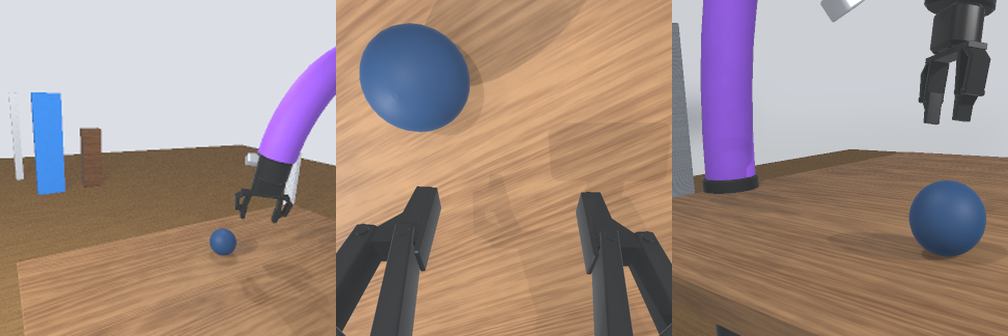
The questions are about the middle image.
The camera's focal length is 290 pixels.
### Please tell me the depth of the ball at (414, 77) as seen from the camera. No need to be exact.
approximately 6 inches

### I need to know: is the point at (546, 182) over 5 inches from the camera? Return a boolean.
true

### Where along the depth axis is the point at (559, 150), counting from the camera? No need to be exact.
approximately 10 inches

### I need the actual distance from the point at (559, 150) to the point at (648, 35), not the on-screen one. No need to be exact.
approximately 4 inches

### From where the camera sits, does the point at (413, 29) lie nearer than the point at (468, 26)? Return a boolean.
true

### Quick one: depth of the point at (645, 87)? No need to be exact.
approximately 8 inches

